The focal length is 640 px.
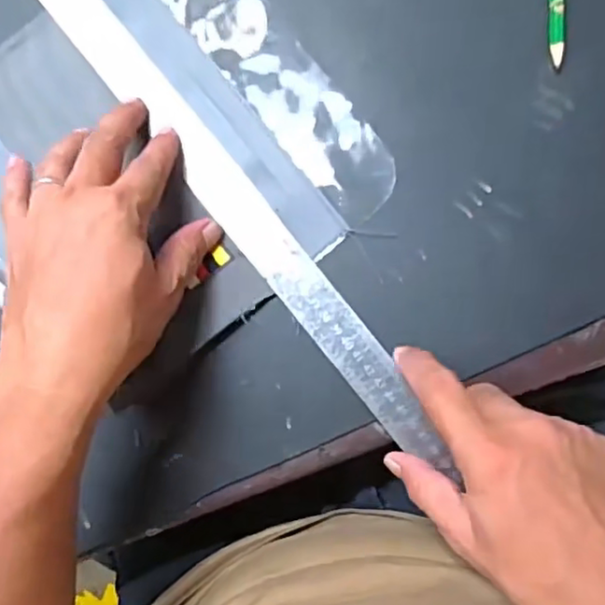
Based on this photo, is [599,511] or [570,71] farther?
[570,71]

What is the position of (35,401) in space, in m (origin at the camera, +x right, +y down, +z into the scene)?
(-0.118, 0.046, 0.277)

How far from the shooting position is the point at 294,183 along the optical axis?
0.388 meters

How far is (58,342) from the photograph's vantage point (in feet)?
0.941

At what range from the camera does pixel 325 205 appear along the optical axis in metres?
0.383

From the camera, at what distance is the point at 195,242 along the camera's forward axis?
36.3 cm

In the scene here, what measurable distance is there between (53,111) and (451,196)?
0.783 feet

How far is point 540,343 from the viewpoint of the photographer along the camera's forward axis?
1.193 feet

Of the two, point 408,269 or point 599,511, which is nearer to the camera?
point 599,511

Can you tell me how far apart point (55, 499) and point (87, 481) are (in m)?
0.101

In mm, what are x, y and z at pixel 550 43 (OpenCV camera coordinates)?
(134, -137, 377)

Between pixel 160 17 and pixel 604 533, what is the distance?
367mm

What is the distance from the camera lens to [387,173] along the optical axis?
0.382 m

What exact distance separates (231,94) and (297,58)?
4.3cm

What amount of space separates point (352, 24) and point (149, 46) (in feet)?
0.391

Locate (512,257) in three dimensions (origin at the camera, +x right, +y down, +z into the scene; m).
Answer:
(0.118, -0.022, 0.371)

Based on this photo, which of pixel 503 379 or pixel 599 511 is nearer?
pixel 599 511

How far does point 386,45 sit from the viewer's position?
1.285ft

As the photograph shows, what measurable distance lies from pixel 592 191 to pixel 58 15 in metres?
0.326

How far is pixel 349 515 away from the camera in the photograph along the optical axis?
1.333 ft

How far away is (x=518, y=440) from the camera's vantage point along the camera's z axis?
11.25 inches
